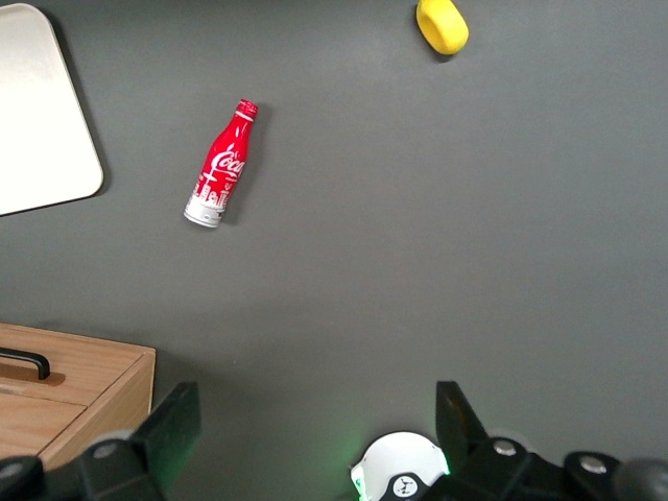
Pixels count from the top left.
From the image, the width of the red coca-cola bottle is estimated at 5.2cm.
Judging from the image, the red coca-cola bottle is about 18.8cm long.
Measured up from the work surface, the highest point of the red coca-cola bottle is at 5.0cm.
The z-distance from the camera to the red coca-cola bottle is 56.3cm.
